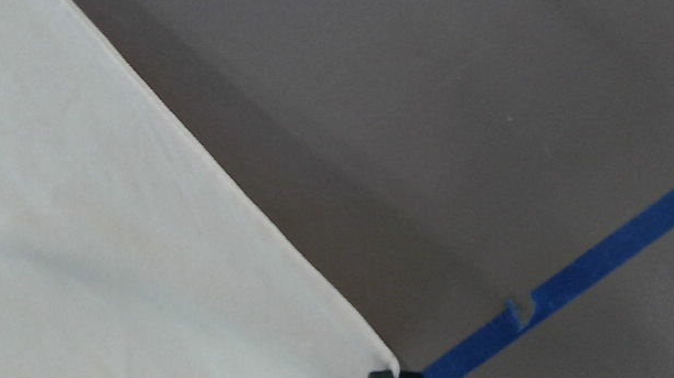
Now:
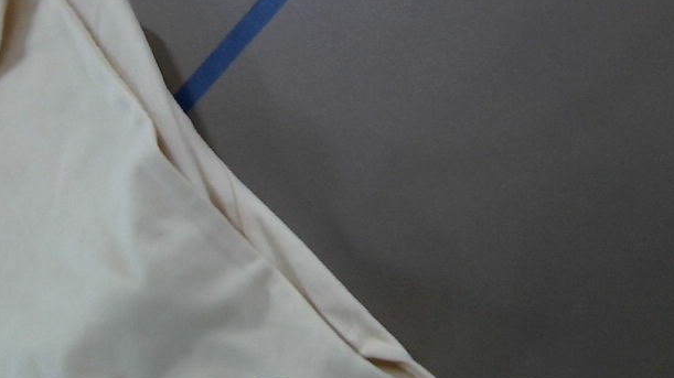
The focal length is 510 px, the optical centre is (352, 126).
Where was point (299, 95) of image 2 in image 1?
out of view
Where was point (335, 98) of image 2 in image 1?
out of view
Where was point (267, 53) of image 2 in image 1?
out of view
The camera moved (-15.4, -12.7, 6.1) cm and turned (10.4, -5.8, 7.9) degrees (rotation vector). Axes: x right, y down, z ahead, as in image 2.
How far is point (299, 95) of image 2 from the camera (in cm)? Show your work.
Same point in image 1: out of view, so can't triangulate
Depth by eye ≈ 19.9 cm
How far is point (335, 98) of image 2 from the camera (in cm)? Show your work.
Same point in image 1: out of view, so can't triangulate
Depth by eye ≈ 19.5 cm
